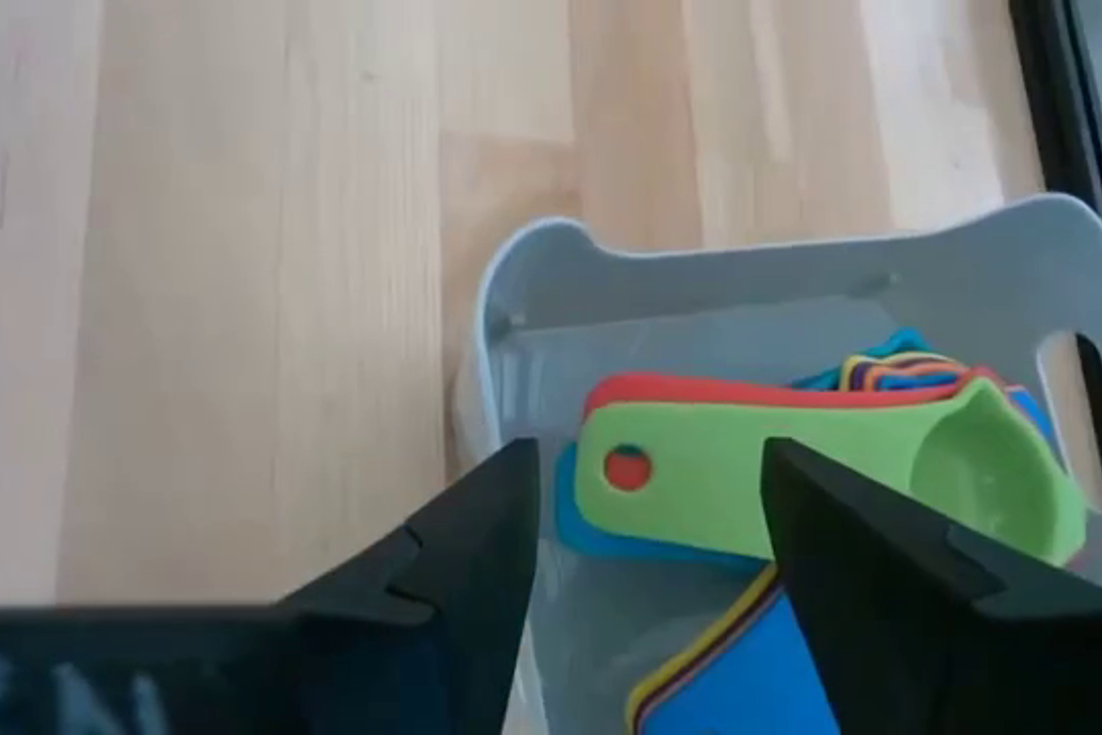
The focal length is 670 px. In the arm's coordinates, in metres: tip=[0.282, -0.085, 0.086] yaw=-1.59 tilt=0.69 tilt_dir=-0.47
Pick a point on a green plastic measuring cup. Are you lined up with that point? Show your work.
Green plastic measuring cup: pixel (700, 484)
Going straight down, the gripper lands at: (563, 493)
Gap right in the image ≈ 0.029 m
Gap up in the image ≈ 0.003 m
Image right, in the arm's axes = (cos(yaw), sin(yaw)) = (cos(-1.59), sin(-1.59)) = (-0.019, -1.000)
Image up, in the arm's axes = (-sin(yaw), cos(yaw)) = (1.000, -0.019)
Move = gap right × image right + gap up × image up = 0.029 × (-0.019, -1.000) + 0.003 × (1.000, -0.019) = (0.002, -0.029) m
Target = tip + move = (0.282, -0.085) + (0.002, -0.029) = (0.284, -0.114) m
Length of the move = √(0.002² + (-0.029)²) = 0.029 m
Lined up (within 0.02 m)? 0.029 ≥ 0.02, so no
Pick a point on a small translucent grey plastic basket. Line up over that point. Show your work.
Small translucent grey plastic basket: pixel (760, 276)
Going straight down, the gripper lands at: (563, 493)
Gap right in the image ≈ 0.068 m
Gap up in the image ≈ 0.069 m
Image right, in the arm's axes = (cos(yaw), sin(yaw)) = (cos(-1.59), sin(-1.59)) = (-0.019, -1.000)
Image up, in the arm's axes = (-sin(yaw), cos(yaw)) = (1.000, -0.019)
Move = gap right × image right + gap up × image up = 0.068 × (-0.019, -1.000) + 0.069 × (1.000, -0.019) = (0.068, -0.069) m
Target = tip + move = (0.282, -0.085) + (0.068, -0.069) = (0.350, -0.154) m
Length of the move = √(0.068² + (-0.069)²) = 0.097 m
Lined up before moving (within 0.02 m)? 0.097 ≥ 0.02, so no
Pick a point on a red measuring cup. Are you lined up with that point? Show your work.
Red measuring cup: pixel (758, 395)
Going straight down, the gripper lands at: (563, 493)
Gap right in the image ≈ 0.041 m
Gap up in the image ≈ 0.023 m
Image right, in the arm's axes = (cos(yaw), sin(yaw)) = (cos(-1.59), sin(-1.59)) = (-0.019, -1.000)
Image up, in the arm's axes = (-sin(yaw), cos(yaw)) = (1.000, -0.019)
Move = gap right × image right + gap up × image up = 0.041 × (-0.019, -1.000) + 0.023 × (1.000, -0.019) = (0.022, -0.041) m
Target = tip + move = (0.282, -0.085) + (0.022, -0.041) = (0.304, -0.126) m
Length of the move = √(0.022² + (-0.041)²) = 0.047 m
Lined up (within 0.02 m)? 0.047 ≥ 0.02, so no
